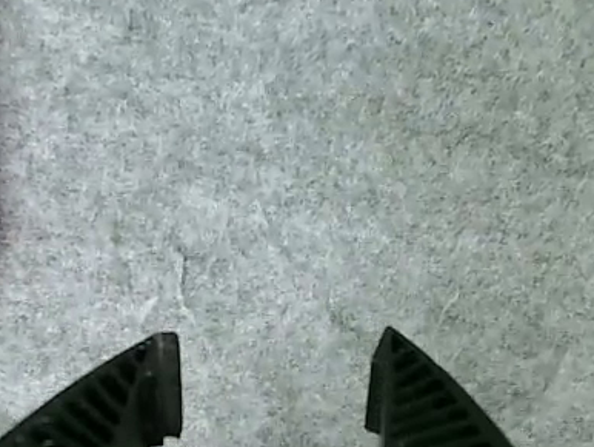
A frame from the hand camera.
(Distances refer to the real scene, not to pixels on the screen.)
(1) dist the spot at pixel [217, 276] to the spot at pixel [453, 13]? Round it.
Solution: 4 inches.
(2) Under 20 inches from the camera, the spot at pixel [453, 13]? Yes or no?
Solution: Yes.
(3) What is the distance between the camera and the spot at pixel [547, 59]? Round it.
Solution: 8 inches.
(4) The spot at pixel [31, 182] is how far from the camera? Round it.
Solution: 8 inches.
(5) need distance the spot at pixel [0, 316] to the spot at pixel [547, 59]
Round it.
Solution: 7 inches.
